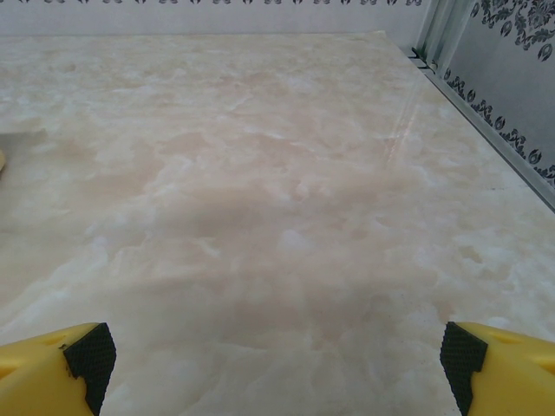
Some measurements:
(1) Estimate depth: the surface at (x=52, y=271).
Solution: 18.4 centimetres.
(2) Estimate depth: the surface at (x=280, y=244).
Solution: 20.5 centimetres.
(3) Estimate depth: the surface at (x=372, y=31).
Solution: 44.3 centimetres.
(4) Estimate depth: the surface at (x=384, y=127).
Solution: 29.6 centimetres.
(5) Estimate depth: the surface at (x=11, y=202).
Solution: 21.6 centimetres.
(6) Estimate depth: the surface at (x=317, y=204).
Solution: 22.9 centimetres.
